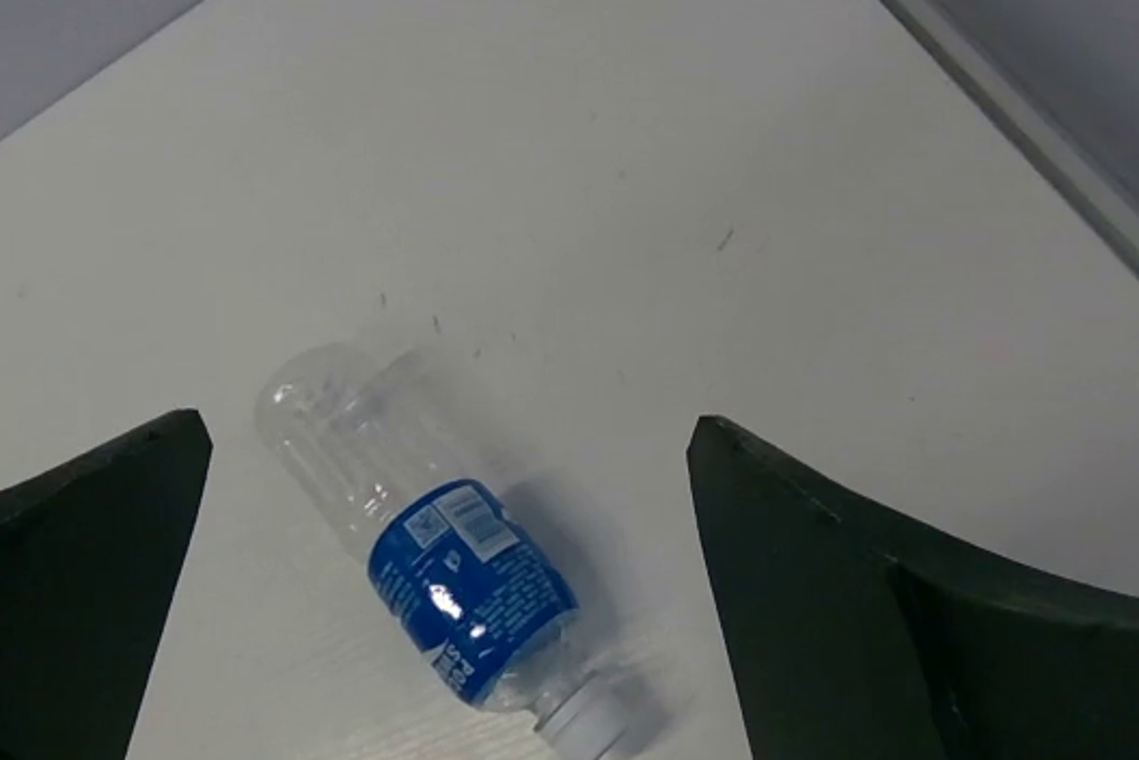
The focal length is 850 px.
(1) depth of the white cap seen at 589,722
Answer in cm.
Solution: approximately 30.7cm
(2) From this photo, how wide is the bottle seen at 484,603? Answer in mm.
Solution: approximately 60mm
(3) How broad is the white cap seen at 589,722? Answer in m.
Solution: approximately 0.029m
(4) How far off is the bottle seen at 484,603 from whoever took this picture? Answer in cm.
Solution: approximately 31.7cm
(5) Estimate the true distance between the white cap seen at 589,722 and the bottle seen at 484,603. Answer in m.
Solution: approximately 0.057m
